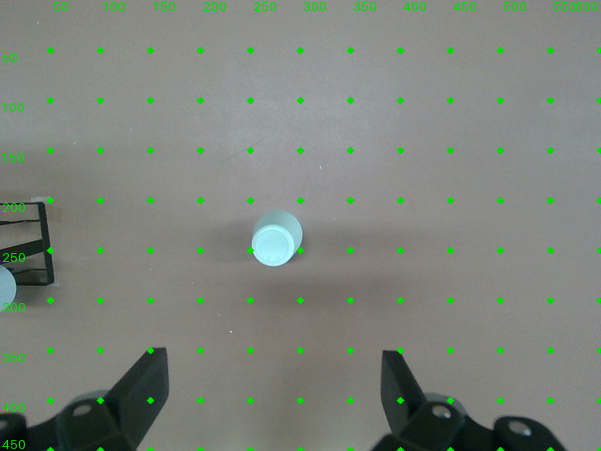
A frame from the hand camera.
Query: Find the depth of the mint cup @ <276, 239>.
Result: 18.7 inches.
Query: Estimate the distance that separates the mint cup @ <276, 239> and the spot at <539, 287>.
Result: 16.7 inches.
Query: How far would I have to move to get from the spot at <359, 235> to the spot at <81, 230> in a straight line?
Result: 17.0 inches.
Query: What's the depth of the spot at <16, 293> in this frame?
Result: 22.8 inches.
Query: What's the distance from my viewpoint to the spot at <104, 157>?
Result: 21.4 inches.
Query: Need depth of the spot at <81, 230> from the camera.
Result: 22.2 inches.
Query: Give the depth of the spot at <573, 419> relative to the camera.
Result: 23.7 inches.
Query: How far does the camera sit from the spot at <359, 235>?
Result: 21.9 inches.
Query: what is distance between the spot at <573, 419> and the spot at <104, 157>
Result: 34.0 inches.
